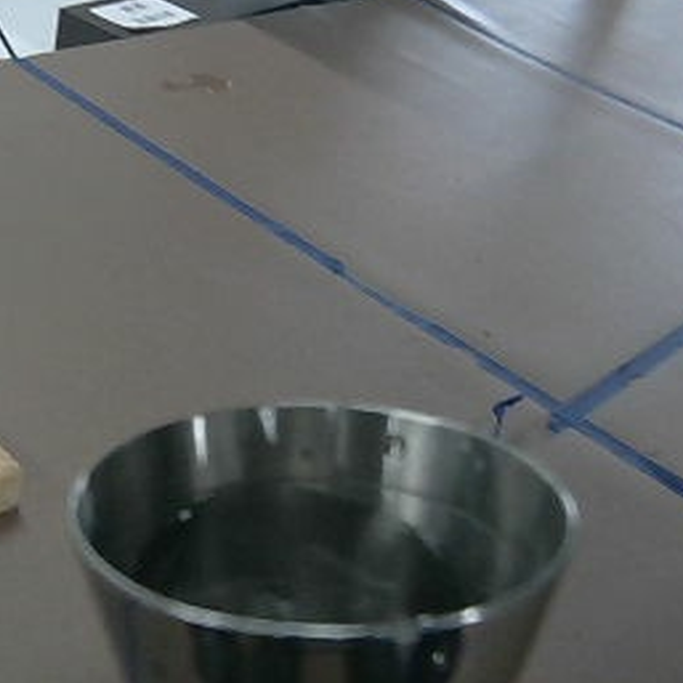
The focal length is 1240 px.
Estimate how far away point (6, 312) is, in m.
0.529
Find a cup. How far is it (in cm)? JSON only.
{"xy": [325, 580], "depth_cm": 13.9}
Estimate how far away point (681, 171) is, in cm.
81.9
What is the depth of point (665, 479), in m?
0.520
